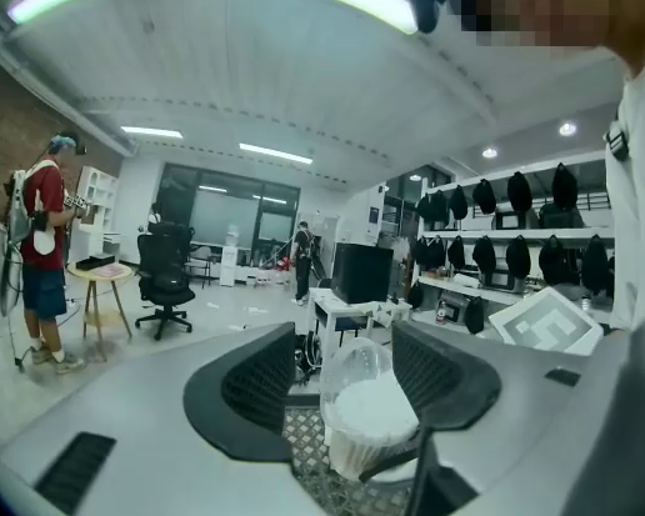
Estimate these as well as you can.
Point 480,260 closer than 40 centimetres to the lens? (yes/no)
No
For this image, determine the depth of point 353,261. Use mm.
Around 1470 millimetres
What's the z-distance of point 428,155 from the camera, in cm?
Around 249.0 centimetres
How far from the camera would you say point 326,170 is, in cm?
Around 397.9 centimetres
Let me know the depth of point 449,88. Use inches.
Around 43.8 inches
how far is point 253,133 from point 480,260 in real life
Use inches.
Around 140.6 inches
